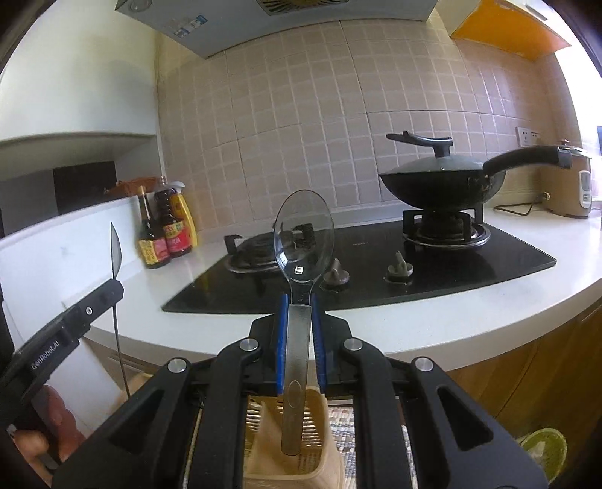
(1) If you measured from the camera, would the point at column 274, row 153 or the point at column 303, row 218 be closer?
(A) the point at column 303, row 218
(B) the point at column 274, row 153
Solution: (A)
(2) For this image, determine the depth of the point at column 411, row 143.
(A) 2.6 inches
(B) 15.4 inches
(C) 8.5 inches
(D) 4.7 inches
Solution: (B)
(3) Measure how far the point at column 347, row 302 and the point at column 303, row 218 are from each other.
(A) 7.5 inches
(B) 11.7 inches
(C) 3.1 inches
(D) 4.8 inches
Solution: (A)
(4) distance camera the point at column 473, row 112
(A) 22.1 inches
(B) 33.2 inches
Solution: (A)
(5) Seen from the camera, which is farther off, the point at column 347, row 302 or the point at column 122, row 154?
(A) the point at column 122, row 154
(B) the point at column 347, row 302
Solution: (A)
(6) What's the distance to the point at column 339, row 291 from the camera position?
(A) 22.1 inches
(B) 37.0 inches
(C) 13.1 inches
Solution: (C)
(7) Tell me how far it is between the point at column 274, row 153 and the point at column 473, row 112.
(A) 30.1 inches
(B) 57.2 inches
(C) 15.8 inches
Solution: (A)
